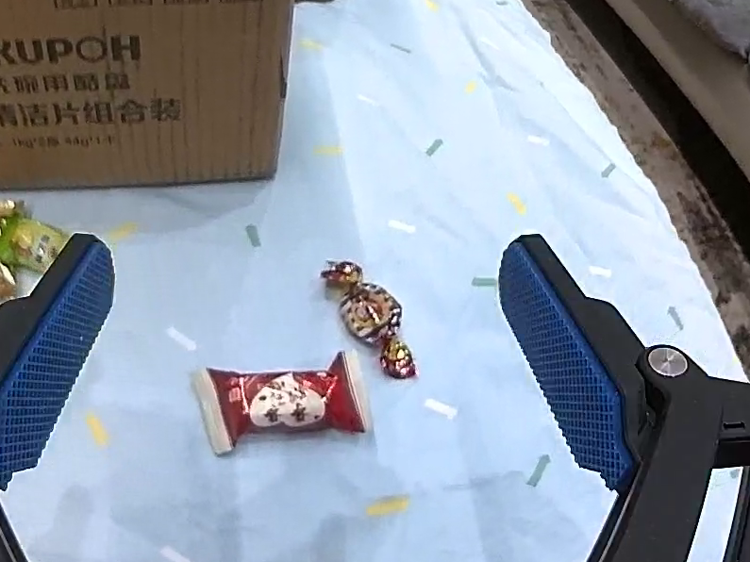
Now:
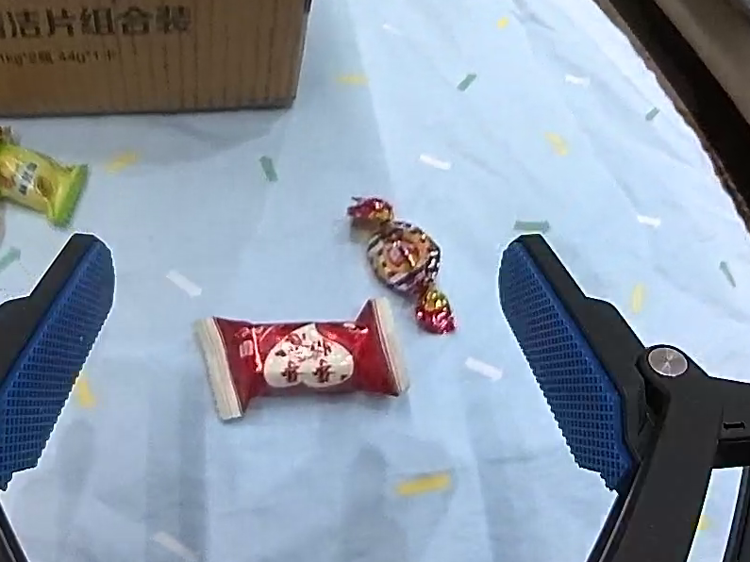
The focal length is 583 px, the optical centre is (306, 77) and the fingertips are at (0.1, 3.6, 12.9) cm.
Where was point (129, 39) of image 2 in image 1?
[127, 126]
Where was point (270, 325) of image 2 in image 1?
[254, 375]
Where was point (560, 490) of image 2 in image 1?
[509, 513]
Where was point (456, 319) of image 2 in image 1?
[416, 366]
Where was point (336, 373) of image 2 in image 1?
[310, 414]
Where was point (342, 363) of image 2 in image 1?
[316, 406]
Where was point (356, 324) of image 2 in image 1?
[327, 373]
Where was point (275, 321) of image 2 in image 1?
[258, 371]
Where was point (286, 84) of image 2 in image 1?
[267, 160]
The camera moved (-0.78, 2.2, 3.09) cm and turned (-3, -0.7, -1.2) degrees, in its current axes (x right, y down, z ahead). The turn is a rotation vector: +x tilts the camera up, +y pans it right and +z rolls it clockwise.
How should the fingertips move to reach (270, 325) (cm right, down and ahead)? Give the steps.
Same point in image 1: (254, 375)
Lens distortion: too large to triangulate
Estimated depth: about 17.2 cm
Right of the camera: about -1.1 cm
Down from the camera: about 7.8 cm
From the fingertips = (right, down, depth) - fingertips = (-1.1, 7.8, 17.2) - (0.1, 3.6, 12.9) = (-1.2, 4.2, 4.3) cm
Is that point where the fingertips would close? no
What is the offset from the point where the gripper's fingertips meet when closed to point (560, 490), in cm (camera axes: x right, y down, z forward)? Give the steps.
Same point in image 1: (509, 513)
Lens distortion: too large to triangulate
Estimated depth: about 14.2 cm
Right of the camera: about 8.3 cm
Down from the camera: about 13.6 cm
From the fingertips = (right, down, depth) - fingertips = (8.3, 13.6, 14.2) - (0.1, 3.6, 12.9) = (8.2, 10.0, 1.3) cm
Is that point where the fingertips would close? no
